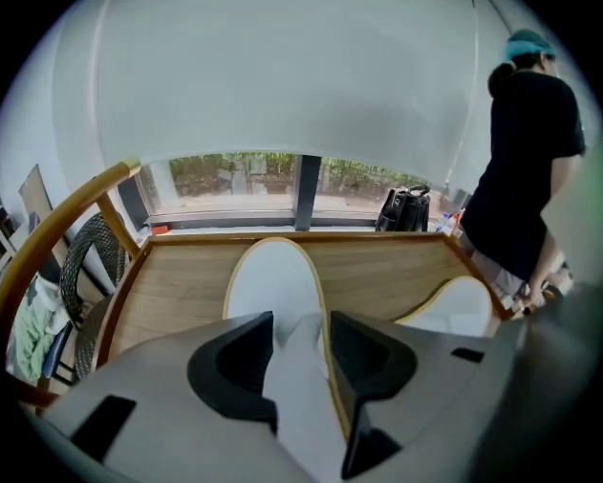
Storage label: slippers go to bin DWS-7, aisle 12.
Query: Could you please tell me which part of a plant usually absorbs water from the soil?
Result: The roots
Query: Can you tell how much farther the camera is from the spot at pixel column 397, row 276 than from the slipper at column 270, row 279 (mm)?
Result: 60 mm
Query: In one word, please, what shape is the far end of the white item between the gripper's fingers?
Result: Rounded
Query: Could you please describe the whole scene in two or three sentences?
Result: A gripper with black fingers is over a wooden surface with a raised rim, where there are two white, slipper-like items with yellowish edges. A person in a dark top and a teal head covering stands on the right, facing away. Behind the surface, a large pale blind hangs partway down over a window, with a black bag near the glass and a woven chair on the left.
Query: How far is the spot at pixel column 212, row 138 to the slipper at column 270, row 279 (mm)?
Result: 518 mm
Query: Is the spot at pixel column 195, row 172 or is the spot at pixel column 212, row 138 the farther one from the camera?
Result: the spot at pixel column 195, row 172
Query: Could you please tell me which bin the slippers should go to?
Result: The slippers should go to bin DWS-7.
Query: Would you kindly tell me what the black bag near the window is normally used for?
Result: It is normally used for carrying personal belongings.
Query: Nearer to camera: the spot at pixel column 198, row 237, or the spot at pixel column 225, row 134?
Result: the spot at pixel column 198, row 237
